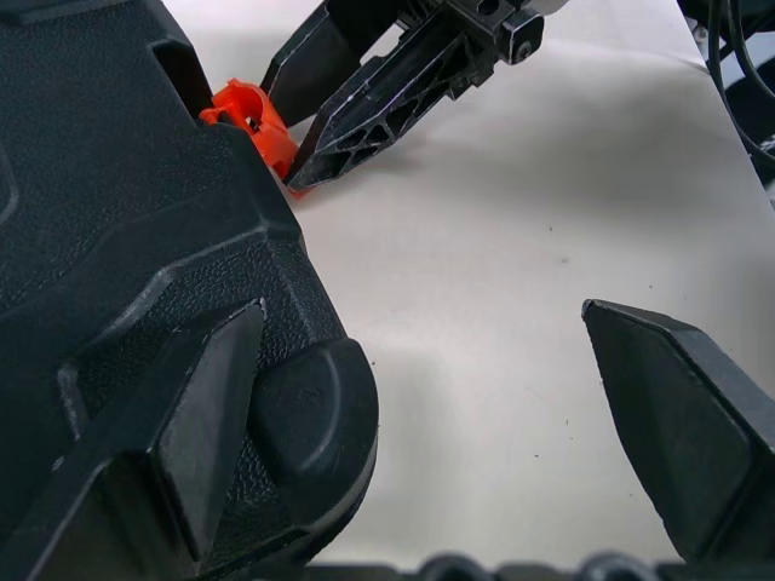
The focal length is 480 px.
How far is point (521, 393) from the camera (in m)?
0.153
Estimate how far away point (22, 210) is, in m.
0.110
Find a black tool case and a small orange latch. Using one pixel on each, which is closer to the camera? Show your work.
Black tool case: pixel (149, 226), depth ~ 11.1 cm
Small orange latch: pixel (244, 102), depth ~ 16.2 cm
Comparison: 11.1 < 16.2
Closer: black tool case
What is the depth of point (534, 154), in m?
0.203
